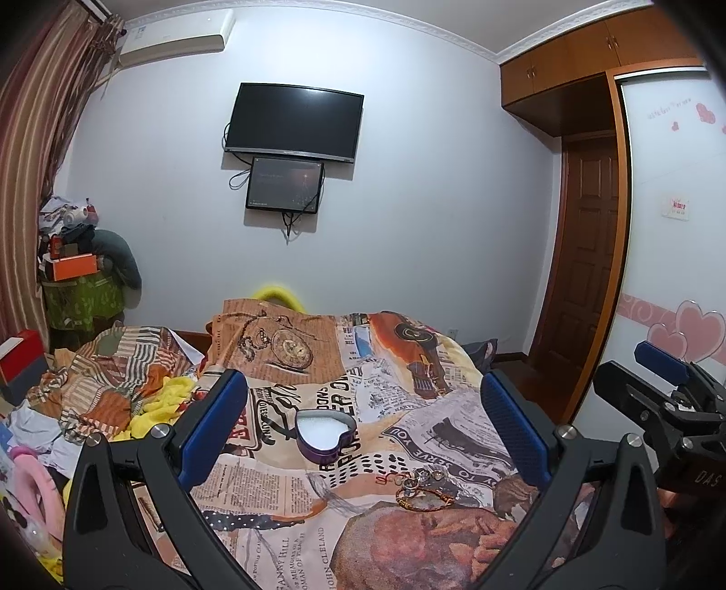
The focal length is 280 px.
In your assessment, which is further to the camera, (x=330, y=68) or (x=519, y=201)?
(x=519, y=201)

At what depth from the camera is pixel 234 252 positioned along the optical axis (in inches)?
57.73

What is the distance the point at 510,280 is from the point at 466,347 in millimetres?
670

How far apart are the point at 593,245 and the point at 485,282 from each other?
93.4 centimetres

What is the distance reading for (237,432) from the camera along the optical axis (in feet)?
1.218

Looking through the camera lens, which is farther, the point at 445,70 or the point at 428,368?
the point at 445,70

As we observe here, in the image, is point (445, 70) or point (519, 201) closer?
point (445, 70)

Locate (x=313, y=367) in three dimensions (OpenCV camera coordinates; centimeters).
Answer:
(-13.9, 20.9, 75.1)

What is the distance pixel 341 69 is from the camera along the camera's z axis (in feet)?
4.318

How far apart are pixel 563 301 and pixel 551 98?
1.526 metres

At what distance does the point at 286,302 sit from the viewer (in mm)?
1589

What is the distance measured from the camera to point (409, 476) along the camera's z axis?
31.1 cm

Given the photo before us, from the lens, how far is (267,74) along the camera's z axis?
1222 millimetres

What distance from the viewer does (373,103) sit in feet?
4.673

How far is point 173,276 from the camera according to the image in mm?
1394

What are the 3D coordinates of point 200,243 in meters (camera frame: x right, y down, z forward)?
(-0.942, -0.280, 1.401)

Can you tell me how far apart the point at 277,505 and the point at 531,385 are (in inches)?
85.47
